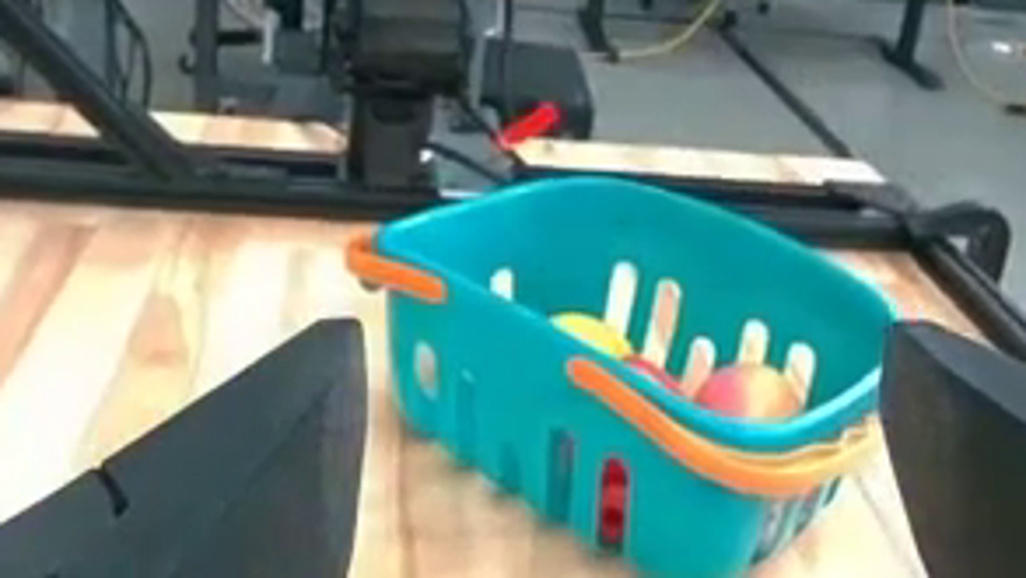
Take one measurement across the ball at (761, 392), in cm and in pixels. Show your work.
Actual span ≈ 4.8 cm
Edges: (698, 392), (800, 392)
Span in pixels = 800 - 698 = 102 px
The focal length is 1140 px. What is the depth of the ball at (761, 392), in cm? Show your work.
Distance from the camera = focal length · actual span / span in pixels = 1140 · 4.8 / 102 = 53.6 cm
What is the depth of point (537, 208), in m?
0.60
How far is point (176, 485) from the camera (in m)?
0.07
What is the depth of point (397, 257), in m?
0.48
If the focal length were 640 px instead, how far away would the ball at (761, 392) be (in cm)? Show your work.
Distance from the camera = focal length · actual span / span in pixels = 640 · 4.8 / 102 = 30.1 cm
